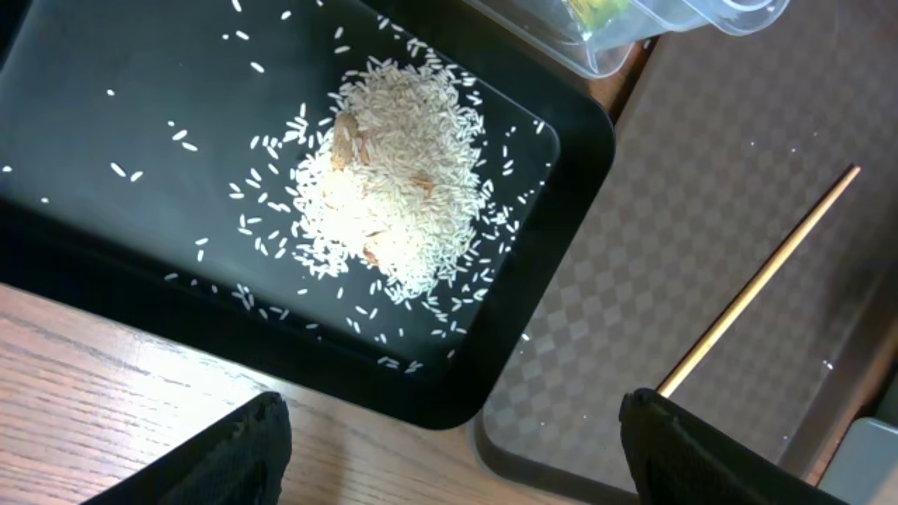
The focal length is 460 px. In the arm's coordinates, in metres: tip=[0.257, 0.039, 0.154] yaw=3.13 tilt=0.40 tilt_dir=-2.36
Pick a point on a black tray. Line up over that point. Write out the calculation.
Black tray: pixel (94, 244)
Going straight down, the gripper lands at: (365, 263)
Error right in the picture: about -0.127 m
Error up in the picture: about 0.014 m
Picture right, in the arm's axes = (cos(yaw), sin(yaw)) = (cos(3.13), sin(3.13)) = (-1.000, 0.012)
Picture up, in the arm's axes = (-sin(yaw), cos(yaw)) = (-0.012, -1.000)
Move = error right * picture right + error up * picture up = -0.127 * (-1.000, 0.012) + 0.014 * (-0.012, -1.000) = (0.127, -0.016) m
Goal = tip + move = (0.257, 0.039) + (0.127, -0.016) = (0.384, 0.023) m
Distance to move = sqrt(0.127^2 + (-0.016)^2) = 0.128 m
Lined up already (within 0.02 m)? 0.128 >= 0.02, so no
